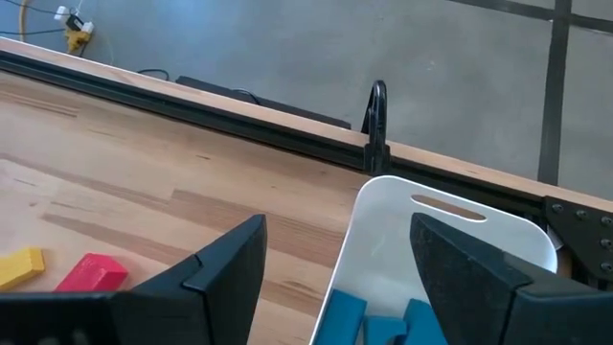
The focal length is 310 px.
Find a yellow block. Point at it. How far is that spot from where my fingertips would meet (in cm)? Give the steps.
Where the fingertips would meet: at (343, 225), depth ≈ 10.9 cm
Yellow block: at (22, 264), depth ≈ 28.3 cm
Forward = object depth - fingertip depth = 28.3 - 10.9 = 17.4 cm
Right of the fingertips ≈ -27.9 cm
Down from the fingertips ≈ 6.7 cm
Distance = √(forward² + right² + down²) = √(17.4² + (-27.9)² + 6.7²) = 33.6 cm
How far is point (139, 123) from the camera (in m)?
0.345
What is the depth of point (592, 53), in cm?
141.3
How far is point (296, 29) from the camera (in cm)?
147.7
